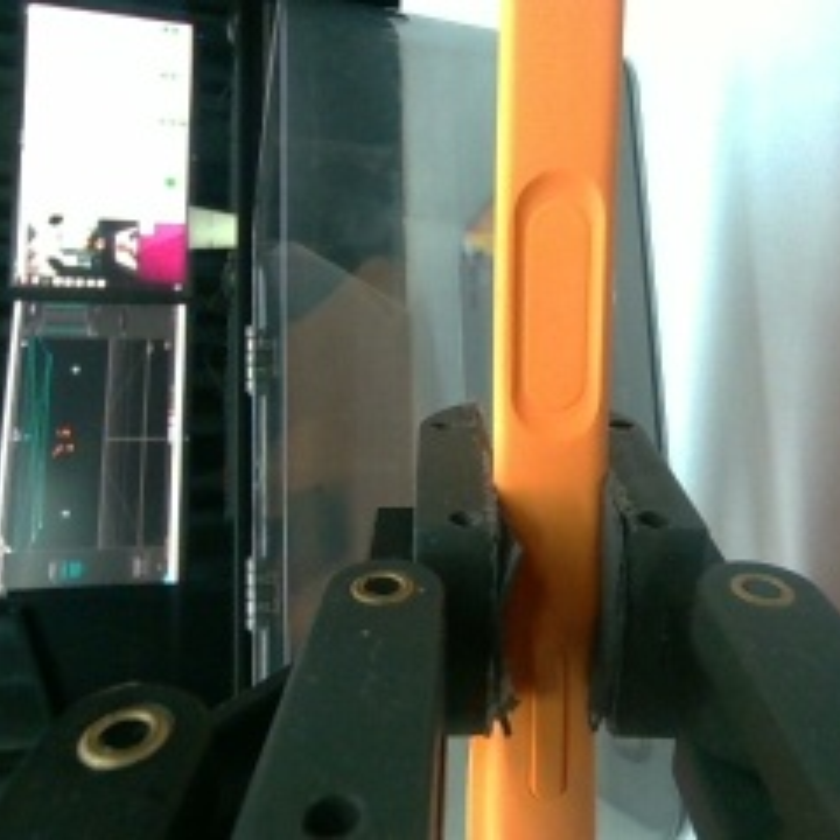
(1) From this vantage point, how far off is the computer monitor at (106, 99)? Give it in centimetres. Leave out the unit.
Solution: 149.6
